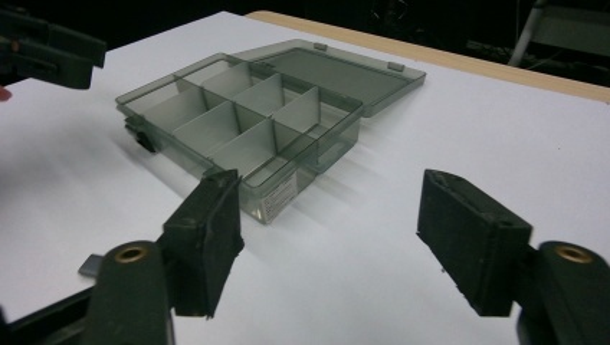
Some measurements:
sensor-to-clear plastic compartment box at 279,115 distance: 26.2 cm
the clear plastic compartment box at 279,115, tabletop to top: 4.2 cm
